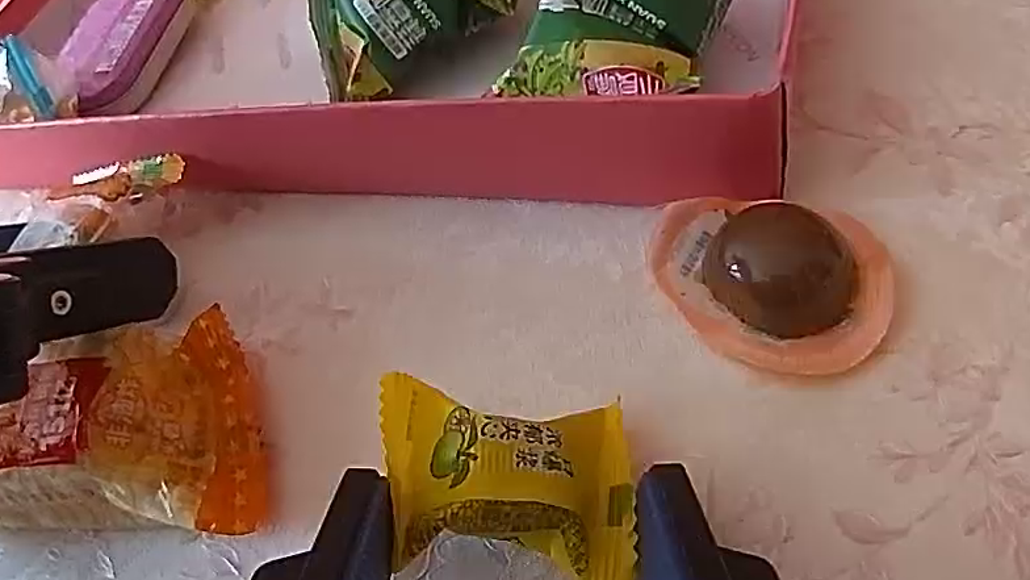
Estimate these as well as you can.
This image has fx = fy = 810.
Suppose the camera faces due south. Is the yellow candy located at x=551, y=488 on the east or west side of the orange bread packet located at x=141, y=429?
=> west
If you traced a finger across the picture starting from its right side, would it hit the round brown jelly after the orange bread packet located at x=141, y=429?
=> no
Which image half, right or left, should the arm drop a lid in so it shares a side with the part of the pink tray located at x=674, y=144?
=> right
A person facing toward the camera: which side of the yellow candy located at x=551, y=488 is the round brown jelly on for them, right or left?
=> left
If the photo is trimmed a little at a time from the top, which of the orange bread packet located at x=141, y=429 or the round brown jelly gets cut off first?
=> the round brown jelly
Does hugging the left side of the frame give less or more clearance from the pink tray located at x=674, y=144 than hugging the right side?
=> more
